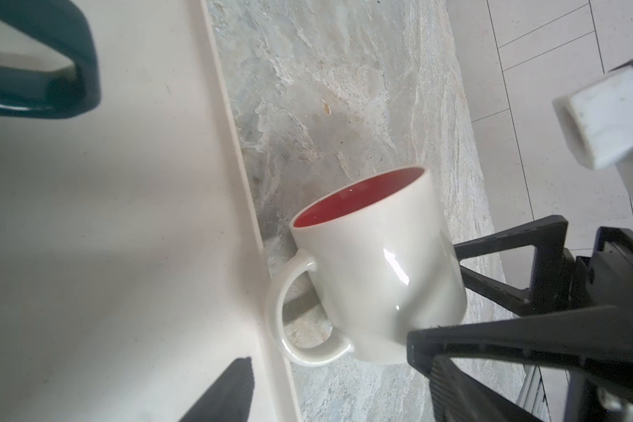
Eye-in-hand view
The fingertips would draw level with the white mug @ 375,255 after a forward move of 4.8 cm.
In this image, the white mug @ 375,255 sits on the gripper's right.
